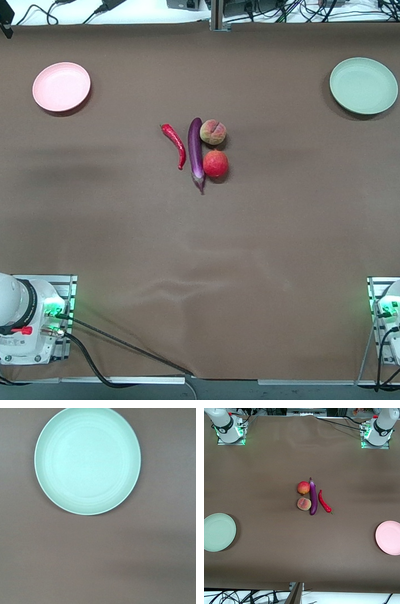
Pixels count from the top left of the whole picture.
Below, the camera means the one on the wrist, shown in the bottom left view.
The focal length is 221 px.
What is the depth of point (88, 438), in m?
0.48
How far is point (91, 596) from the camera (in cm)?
56.9
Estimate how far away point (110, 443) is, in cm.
47.7
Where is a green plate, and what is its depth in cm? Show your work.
Position in the image: (88, 459)
Opposite edges: (34, 459), (141, 459)
Size in the image = 141 − 34 = 107 px
Actual size ≈ 22.9 cm
Distance from the camera = focal length × actual size ÷ size in the image = 221 × 22.9 ÷ 107 = 47.3 cm
